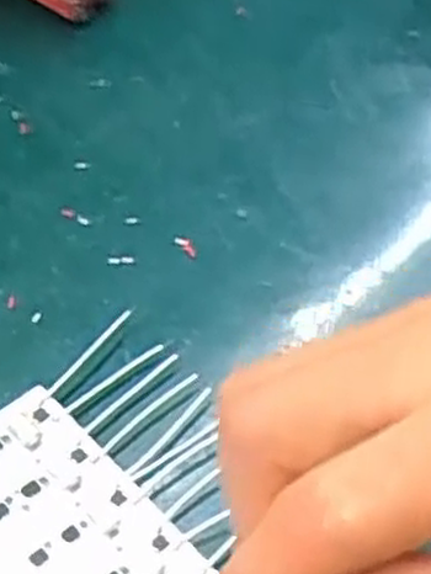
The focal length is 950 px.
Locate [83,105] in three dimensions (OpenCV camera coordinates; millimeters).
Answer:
(-52, -70, 384)

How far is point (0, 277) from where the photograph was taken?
32.1 cm

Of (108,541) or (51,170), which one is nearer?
(108,541)

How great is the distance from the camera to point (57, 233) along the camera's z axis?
33.7 centimetres

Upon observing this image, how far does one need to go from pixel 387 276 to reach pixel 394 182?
0.046 meters

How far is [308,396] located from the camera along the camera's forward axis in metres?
0.189

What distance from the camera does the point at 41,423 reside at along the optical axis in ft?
0.913

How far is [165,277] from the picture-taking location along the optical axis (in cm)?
32.8

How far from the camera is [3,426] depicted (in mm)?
276

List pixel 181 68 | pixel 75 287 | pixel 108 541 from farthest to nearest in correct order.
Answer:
pixel 181 68 → pixel 75 287 → pixel 108 541

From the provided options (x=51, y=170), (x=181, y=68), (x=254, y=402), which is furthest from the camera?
(x=181, y=68)

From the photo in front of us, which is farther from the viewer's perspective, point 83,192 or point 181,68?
point 181,68

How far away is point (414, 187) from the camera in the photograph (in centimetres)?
37.0

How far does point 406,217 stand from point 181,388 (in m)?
0.117

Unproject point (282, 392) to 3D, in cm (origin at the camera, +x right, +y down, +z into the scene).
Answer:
(1.3, 2.1, 19.2)

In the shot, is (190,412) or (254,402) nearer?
(254,402)

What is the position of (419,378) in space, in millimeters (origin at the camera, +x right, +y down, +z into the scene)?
(38, 17, 180)

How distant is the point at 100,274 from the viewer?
32.7 centimetres

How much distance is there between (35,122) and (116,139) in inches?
1.25

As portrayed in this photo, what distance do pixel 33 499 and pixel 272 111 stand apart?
19.7 centimetres

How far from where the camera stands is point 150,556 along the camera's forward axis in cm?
25.6

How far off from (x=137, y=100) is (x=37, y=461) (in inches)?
6.85

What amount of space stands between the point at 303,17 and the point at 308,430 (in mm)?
284
